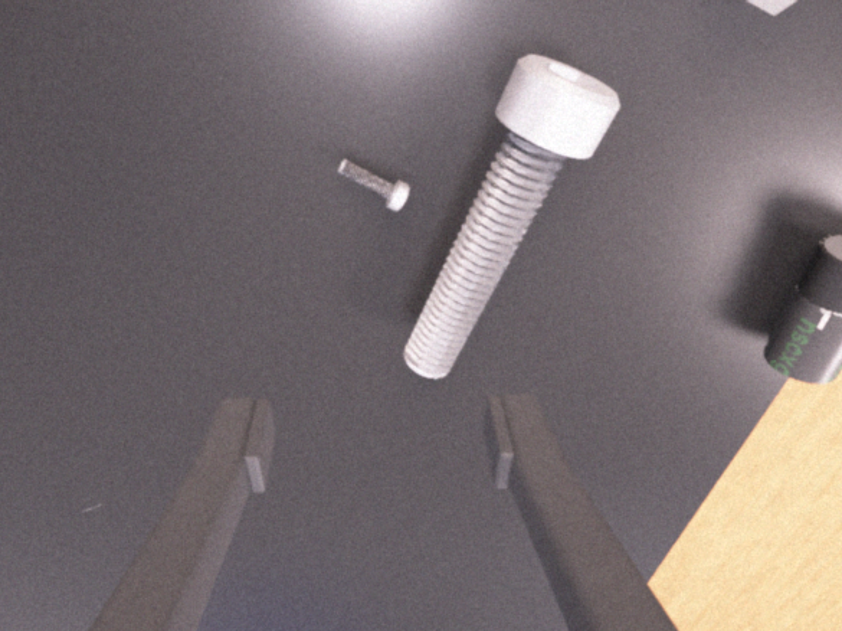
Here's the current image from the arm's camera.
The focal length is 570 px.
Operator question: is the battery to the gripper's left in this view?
No.
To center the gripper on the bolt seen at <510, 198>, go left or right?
Right.
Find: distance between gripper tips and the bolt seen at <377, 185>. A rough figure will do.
0.10 meters.
